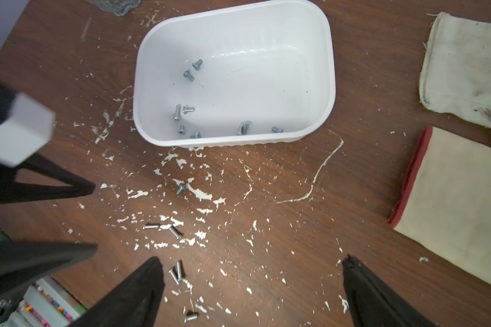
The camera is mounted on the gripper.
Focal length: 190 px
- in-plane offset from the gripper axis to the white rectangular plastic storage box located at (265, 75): right: 2 cm; up: 7 cm
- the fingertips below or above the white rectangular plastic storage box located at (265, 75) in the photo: below
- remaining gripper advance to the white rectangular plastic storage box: 25 cm
